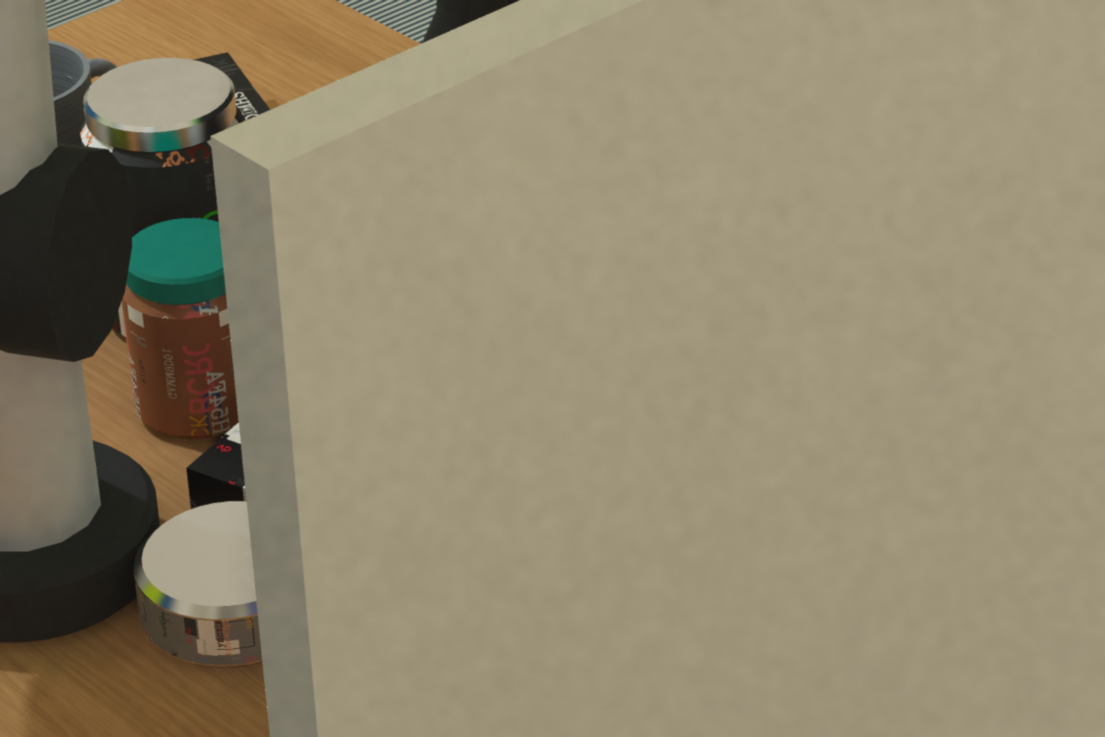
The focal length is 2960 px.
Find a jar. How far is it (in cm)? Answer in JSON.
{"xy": [179, 330], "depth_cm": 141.8}
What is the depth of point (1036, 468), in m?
0.892
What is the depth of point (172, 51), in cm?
180.0
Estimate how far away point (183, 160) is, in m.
1.464
